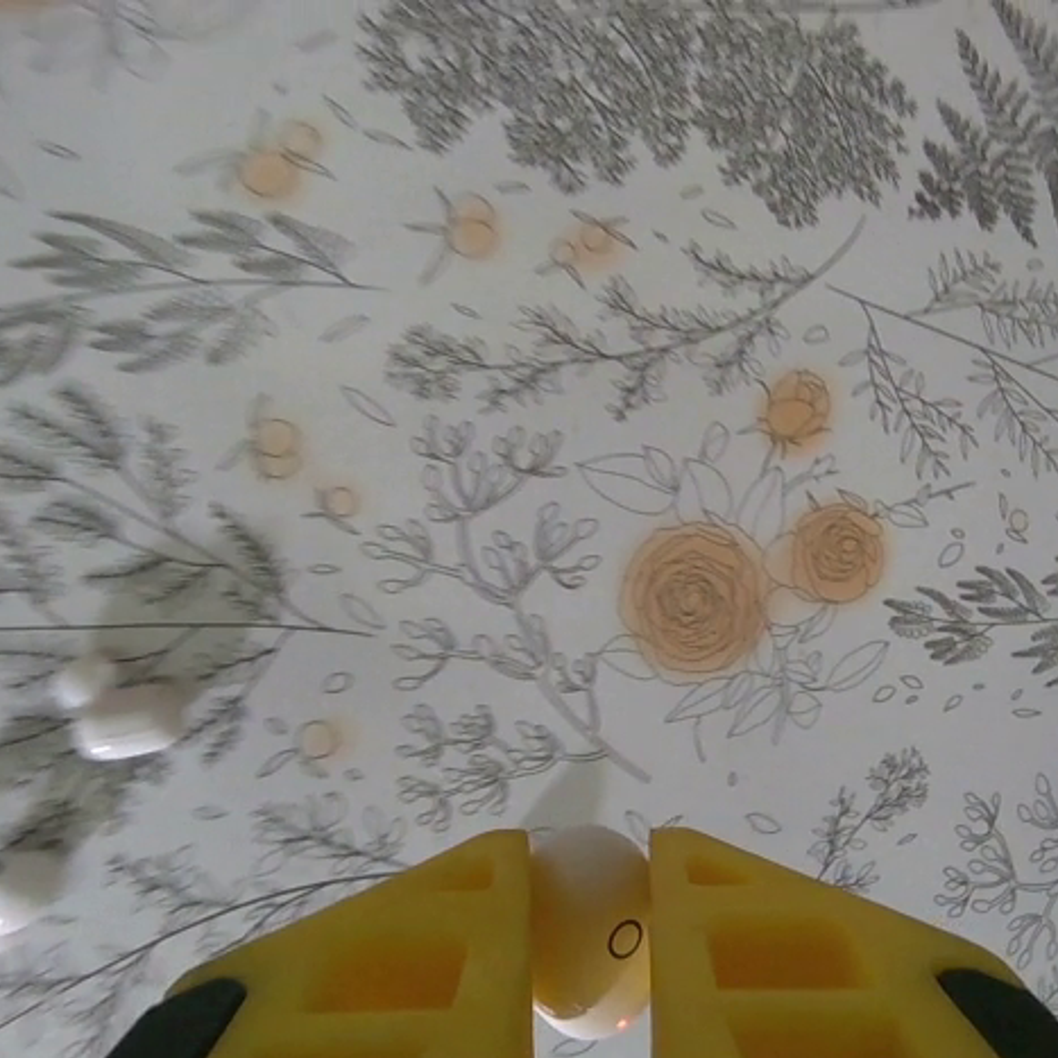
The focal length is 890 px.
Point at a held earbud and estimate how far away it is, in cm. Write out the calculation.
Location: (587, 918)
Edges: (590, 825), (590, 1038)
Size in the image = 1038 − 825 = 213 px
True size ≈ 2.2 cm
Distance from the camera = focal length × true size ÷ size in the image = 890 × 2.2 ÷ 213 = 9.2 cm
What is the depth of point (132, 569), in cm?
19.4
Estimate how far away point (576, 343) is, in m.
0.22
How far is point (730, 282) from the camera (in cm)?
22.6
